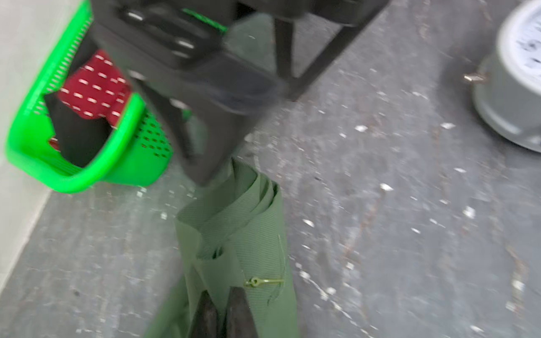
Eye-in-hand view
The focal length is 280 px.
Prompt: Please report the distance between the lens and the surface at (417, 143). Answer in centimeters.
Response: The distance between the lens and the surface at (417, 143) is 22.9cm.

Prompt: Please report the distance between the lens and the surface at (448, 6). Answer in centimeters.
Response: The distance between the lens and the surface at (448, 6) is 26.0cm.

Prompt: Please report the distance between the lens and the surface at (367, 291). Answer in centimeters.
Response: The distance between the lens and the surface at (367, 291) is 20.5cm.

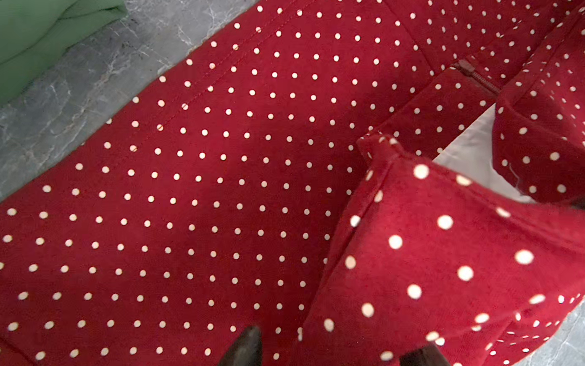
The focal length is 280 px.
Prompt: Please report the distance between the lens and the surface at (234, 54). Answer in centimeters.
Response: The distance between the lens and the surface at (234, 54) is 17.0cm.

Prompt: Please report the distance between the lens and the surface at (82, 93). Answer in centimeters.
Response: The distance between the lens and the surface at (82, 93) is 17.1cm.

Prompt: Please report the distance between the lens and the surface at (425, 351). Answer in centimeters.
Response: The distance between the lens and the surface at (425, 351) is 6.3cm.

